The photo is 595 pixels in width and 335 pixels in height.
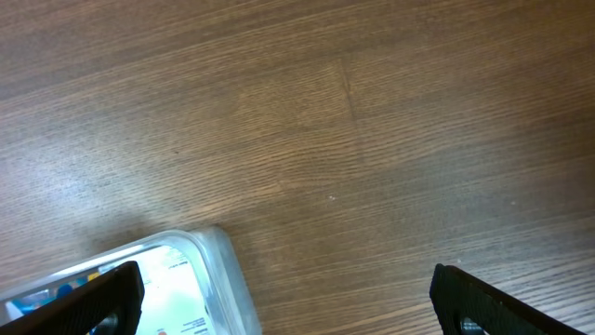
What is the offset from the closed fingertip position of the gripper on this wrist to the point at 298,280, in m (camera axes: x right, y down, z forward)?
(0.004, 0.063, 0.163)

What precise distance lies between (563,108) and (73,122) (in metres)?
0.432

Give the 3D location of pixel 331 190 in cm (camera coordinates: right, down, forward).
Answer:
(3.2, 2.1, 26.0)

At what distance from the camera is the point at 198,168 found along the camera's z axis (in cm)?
26.4

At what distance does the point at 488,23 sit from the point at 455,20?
0.030 meters

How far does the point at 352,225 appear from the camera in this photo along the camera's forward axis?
25.9 centimetres

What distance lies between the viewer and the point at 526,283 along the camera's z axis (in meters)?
0.254

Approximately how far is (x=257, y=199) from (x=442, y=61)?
203 mm

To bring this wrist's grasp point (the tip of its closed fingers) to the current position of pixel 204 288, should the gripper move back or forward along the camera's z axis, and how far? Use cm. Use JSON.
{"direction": "forward", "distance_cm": 11.2}

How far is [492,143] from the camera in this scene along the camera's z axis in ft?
0.851

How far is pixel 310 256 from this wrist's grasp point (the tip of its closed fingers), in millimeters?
169

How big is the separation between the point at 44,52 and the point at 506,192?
0.429 metres

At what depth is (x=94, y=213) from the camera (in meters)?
0.264

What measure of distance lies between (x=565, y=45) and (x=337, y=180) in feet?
0.762

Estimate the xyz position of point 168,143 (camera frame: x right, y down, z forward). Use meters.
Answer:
(-0.111, -0.020, 0.265)

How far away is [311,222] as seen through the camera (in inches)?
10.22

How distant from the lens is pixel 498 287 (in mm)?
254

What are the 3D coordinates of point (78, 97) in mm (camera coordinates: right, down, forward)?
(-195, -62, 269)

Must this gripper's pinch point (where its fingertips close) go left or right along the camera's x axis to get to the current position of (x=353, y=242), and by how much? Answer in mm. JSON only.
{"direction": "right", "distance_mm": 51}

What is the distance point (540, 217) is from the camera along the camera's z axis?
0.840 feet

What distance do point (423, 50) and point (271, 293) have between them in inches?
9.81

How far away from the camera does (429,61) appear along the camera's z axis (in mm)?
264
